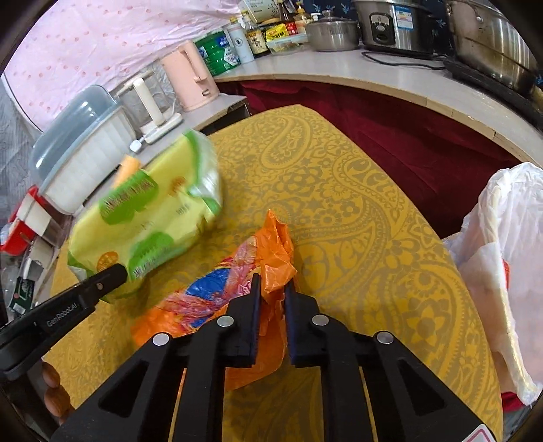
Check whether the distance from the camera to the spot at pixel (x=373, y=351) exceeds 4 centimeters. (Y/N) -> Y
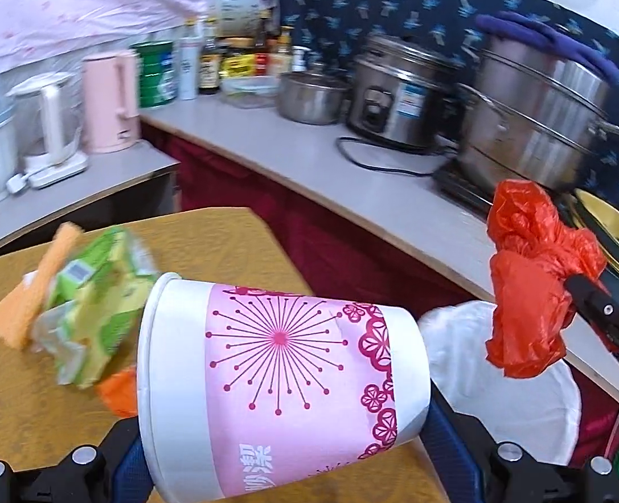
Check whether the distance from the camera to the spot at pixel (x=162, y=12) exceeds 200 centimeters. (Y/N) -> N
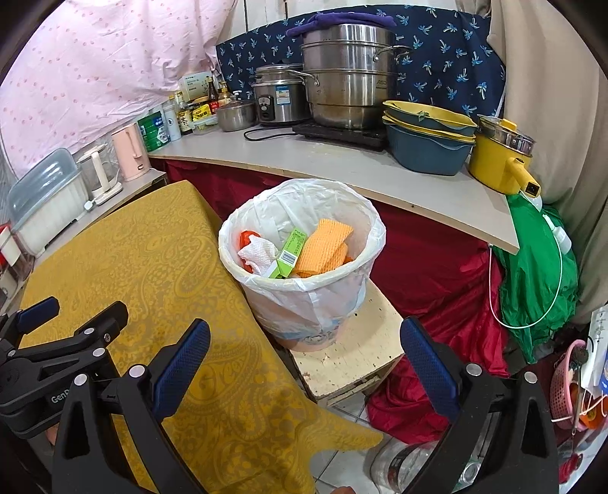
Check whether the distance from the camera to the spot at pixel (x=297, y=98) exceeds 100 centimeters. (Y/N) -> N
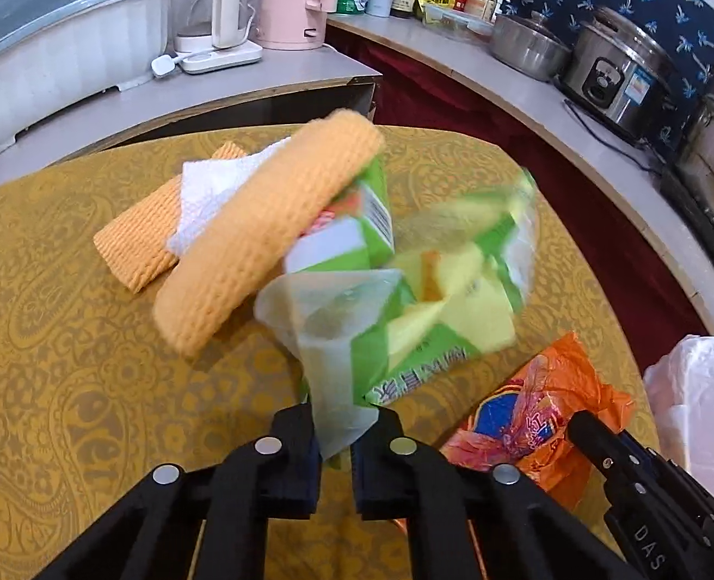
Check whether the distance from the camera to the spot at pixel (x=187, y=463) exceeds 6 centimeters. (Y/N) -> Y
